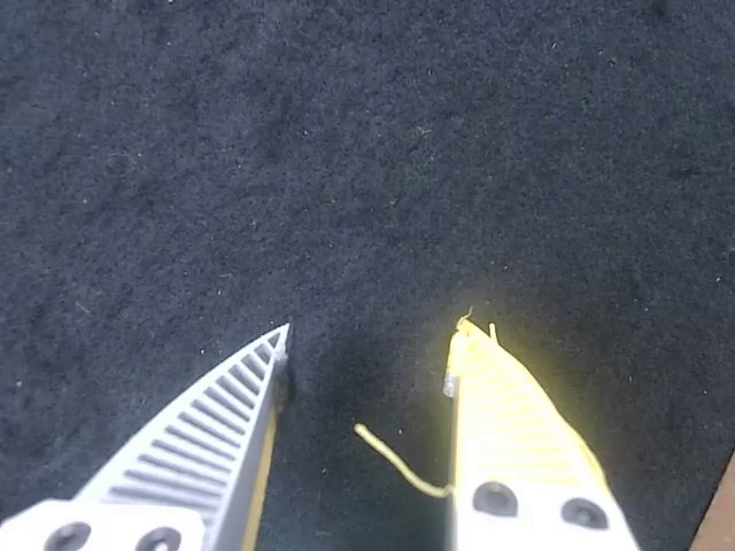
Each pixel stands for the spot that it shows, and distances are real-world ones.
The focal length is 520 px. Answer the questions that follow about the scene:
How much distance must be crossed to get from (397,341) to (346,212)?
0.04 metres

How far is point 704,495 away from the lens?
15.7 centimetres

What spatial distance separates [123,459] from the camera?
81 millimetres

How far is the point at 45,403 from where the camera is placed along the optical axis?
5.56 inches

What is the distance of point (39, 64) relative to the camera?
0.16 meters

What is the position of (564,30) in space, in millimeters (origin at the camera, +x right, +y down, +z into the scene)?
(73, -83, 183)

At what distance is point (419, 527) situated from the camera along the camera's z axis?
0.14 meters

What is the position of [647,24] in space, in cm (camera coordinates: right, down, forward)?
(10.5, -8.8, 18.8)

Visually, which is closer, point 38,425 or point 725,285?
point 38,425

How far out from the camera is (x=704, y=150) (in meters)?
0.18

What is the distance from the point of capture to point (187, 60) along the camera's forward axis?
165 millimetres

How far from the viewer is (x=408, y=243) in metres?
0.16

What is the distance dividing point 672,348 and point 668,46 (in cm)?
10.8

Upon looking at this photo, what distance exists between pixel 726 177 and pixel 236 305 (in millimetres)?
169

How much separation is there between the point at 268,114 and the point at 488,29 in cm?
8.2

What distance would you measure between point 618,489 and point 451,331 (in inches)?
2.63

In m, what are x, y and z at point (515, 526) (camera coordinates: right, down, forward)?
(0.022, 0.036, 0.073)

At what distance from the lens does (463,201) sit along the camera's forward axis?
0.17 m

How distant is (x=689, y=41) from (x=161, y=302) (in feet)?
0.67
